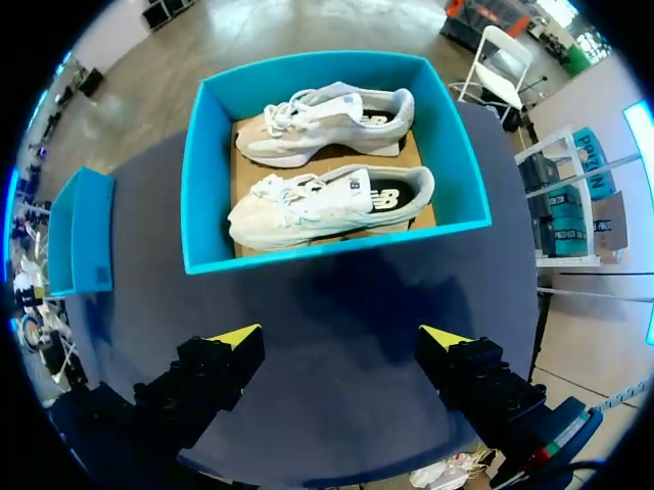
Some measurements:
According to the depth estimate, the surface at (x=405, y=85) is 0.30 metres from the camera.
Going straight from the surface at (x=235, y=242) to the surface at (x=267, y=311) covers 0.13 metres.
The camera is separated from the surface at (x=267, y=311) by 0.33 metres.
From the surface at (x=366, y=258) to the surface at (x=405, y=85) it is 0.34 metres.
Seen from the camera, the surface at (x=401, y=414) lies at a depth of 0.34 metres.
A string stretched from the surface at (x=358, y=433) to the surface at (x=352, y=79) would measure 0.69 metres.
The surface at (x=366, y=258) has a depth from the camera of 0.35 metres.
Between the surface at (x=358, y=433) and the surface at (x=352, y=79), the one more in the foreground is the surface at (x=352, y=79).
